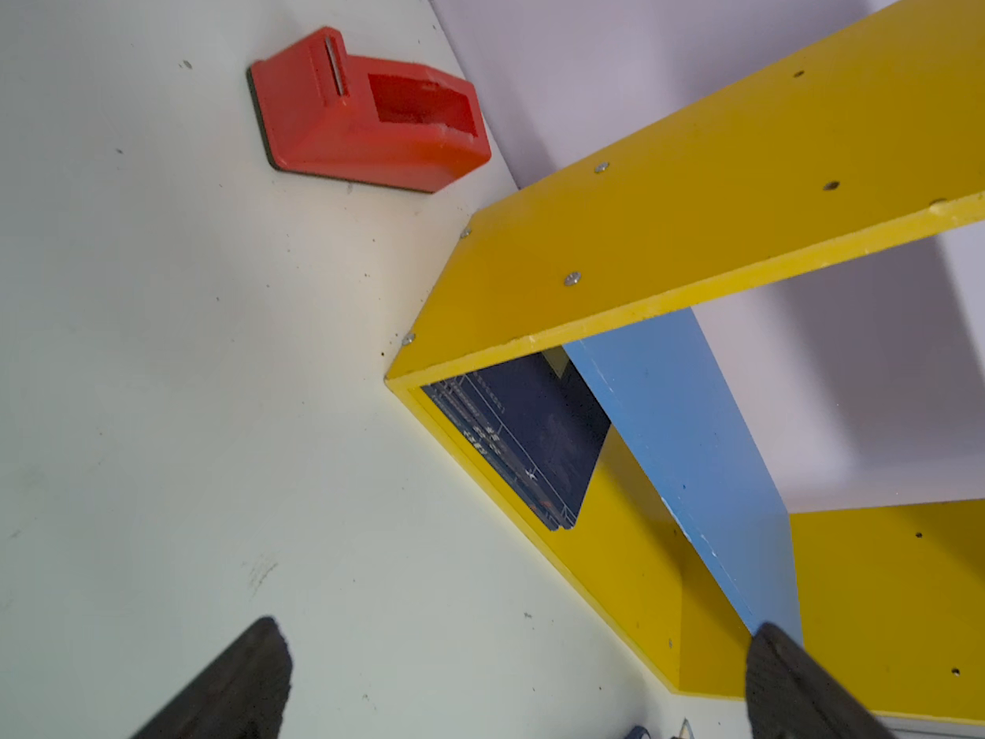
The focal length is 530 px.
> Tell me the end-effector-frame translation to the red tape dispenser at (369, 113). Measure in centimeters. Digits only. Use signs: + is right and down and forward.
(-8.9, -5.9, 28.4)
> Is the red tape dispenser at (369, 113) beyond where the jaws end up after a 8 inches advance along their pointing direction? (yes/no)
Yes
